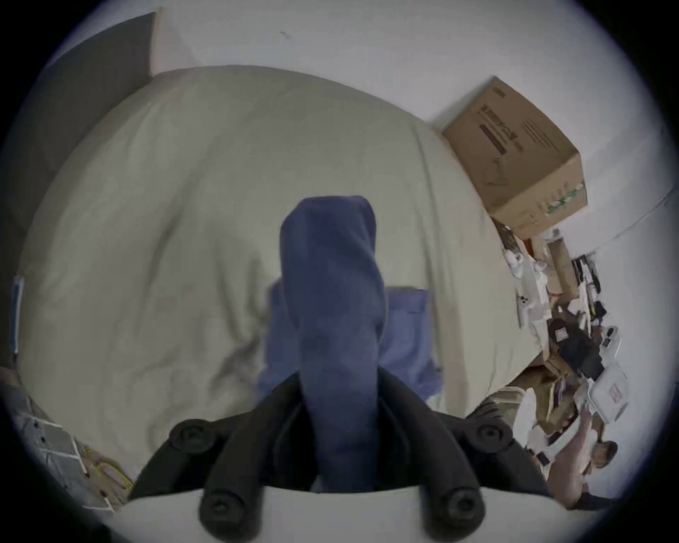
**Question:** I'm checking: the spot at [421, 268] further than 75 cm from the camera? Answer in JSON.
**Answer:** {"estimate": false}

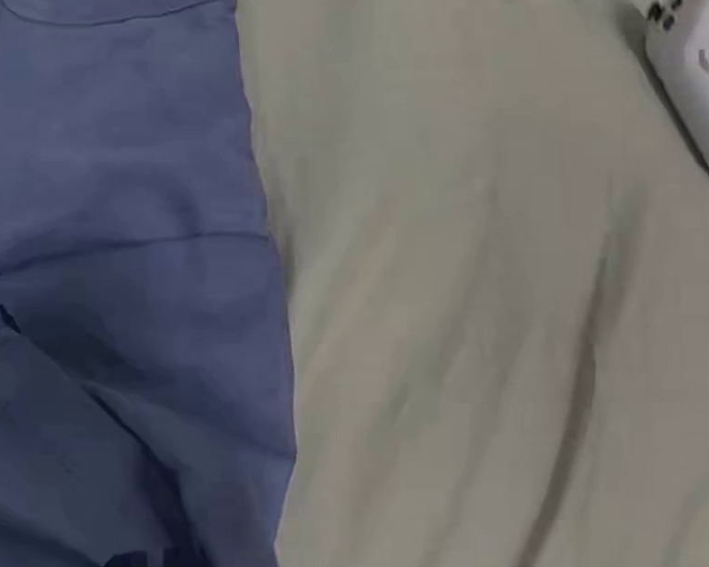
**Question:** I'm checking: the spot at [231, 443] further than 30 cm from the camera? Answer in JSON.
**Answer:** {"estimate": false}

